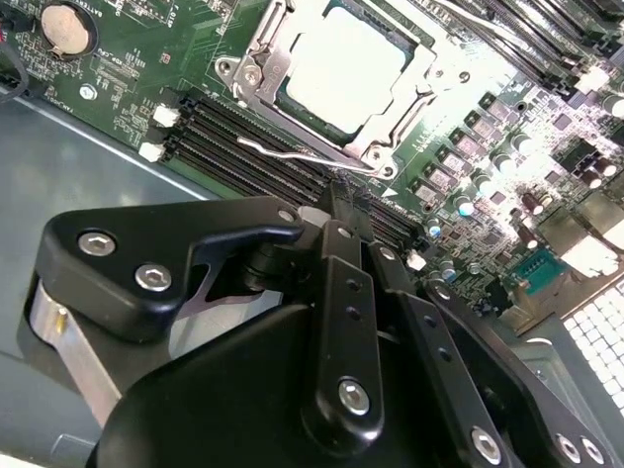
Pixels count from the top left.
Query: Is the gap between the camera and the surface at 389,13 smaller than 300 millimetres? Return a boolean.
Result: true
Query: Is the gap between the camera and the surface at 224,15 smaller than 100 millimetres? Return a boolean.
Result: false
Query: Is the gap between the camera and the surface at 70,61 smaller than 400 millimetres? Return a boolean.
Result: true
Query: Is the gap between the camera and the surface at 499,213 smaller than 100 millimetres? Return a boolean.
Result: false
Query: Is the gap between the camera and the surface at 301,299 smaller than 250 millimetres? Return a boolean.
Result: true
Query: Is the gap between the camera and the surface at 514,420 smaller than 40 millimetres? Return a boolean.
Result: false
